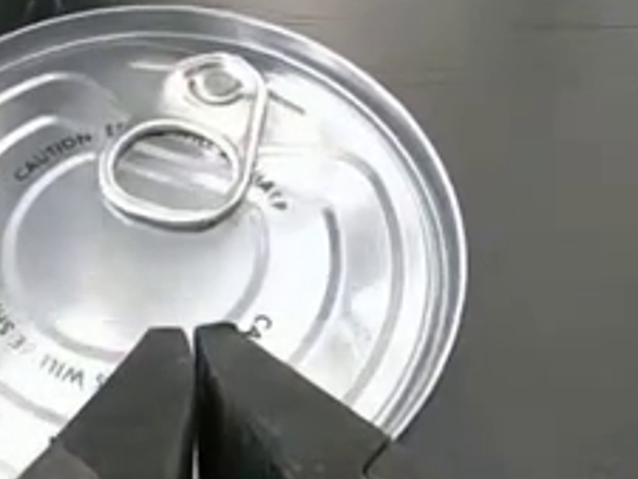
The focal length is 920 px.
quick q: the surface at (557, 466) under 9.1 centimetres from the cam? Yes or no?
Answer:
No.
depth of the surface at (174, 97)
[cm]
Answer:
12.9 centimetres.
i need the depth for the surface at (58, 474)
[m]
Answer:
0.066 metres.
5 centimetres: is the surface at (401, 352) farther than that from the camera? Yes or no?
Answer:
Yes.
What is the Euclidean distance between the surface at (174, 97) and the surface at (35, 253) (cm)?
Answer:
3.1 centimetres.
